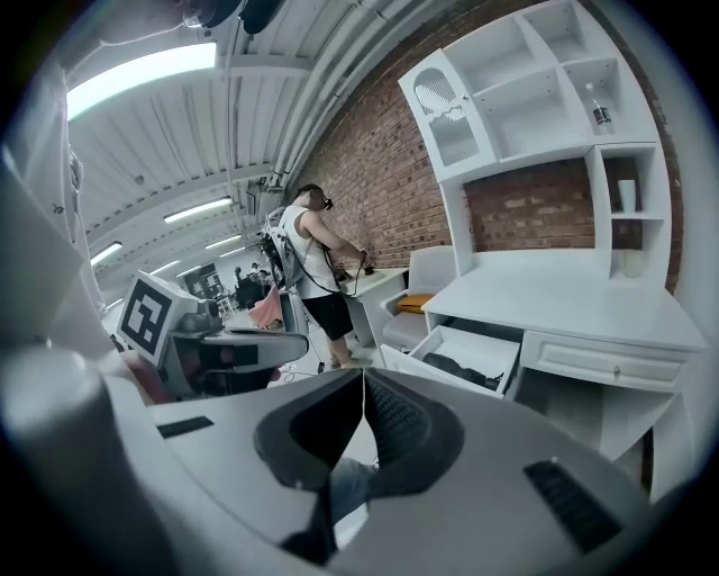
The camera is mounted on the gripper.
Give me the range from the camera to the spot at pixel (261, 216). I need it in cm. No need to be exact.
Depth: 412 centimeters.

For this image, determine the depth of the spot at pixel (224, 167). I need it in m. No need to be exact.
Roughly 1.91 meters from the viewpoint.

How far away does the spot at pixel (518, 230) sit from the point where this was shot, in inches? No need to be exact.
29 inches from the camera.

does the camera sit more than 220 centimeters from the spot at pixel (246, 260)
yes

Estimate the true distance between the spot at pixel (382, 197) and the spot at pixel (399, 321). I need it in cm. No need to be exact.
Straight line: 109 centimeters.

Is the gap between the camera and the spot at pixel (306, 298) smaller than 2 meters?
yes

